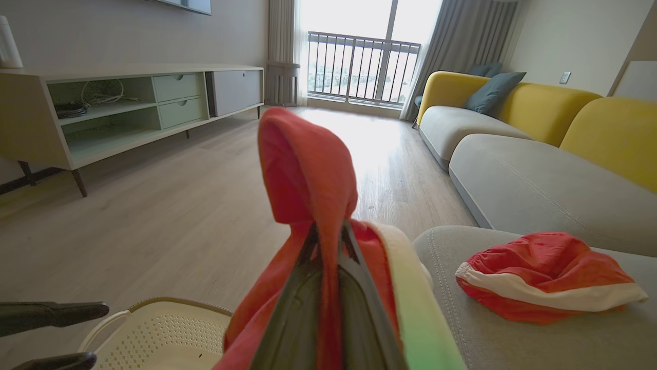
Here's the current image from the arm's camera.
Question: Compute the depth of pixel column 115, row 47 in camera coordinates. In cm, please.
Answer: 147 cm or so.

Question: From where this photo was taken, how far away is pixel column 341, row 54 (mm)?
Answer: The camera is 3815 mm from pixel column 341, row 54.

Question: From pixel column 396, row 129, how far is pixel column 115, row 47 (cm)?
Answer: 257 cm or so.

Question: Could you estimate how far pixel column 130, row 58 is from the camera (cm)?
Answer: It's about 158 cm away.

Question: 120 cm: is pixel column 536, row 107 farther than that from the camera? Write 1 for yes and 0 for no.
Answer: 1

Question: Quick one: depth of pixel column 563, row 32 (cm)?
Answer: Roughly 204 cm.

